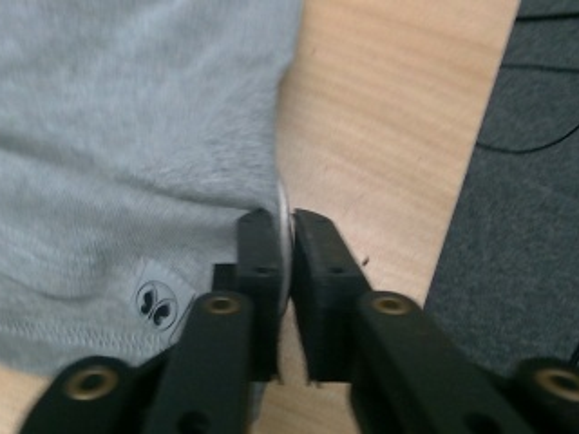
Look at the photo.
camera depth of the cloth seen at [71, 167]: 13.9 cm
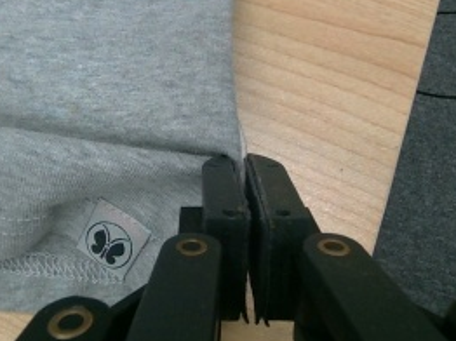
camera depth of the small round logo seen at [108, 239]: 11.2 cm
